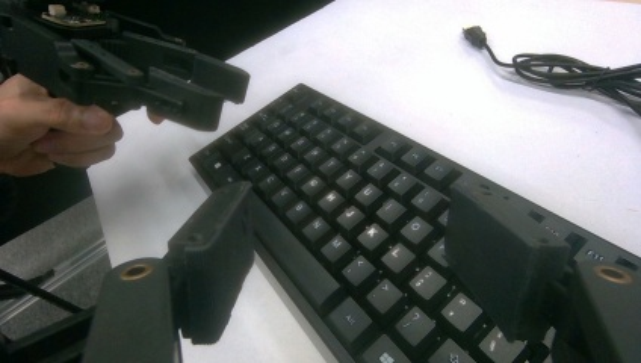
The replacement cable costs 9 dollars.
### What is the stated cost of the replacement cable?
The replacement cable costs 9 dollars.

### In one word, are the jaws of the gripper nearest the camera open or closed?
Open

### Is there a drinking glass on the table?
No, there is no drinking glass on the table.

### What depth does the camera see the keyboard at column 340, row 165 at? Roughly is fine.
224 mm

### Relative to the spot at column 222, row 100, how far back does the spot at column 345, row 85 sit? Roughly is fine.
146 mm

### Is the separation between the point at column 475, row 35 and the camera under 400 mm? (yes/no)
Yes

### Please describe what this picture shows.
A black keyboard and a bundled black cable lie on a white table, with gripper jaws in the foreground and a hand holding another black gripper device at the left.

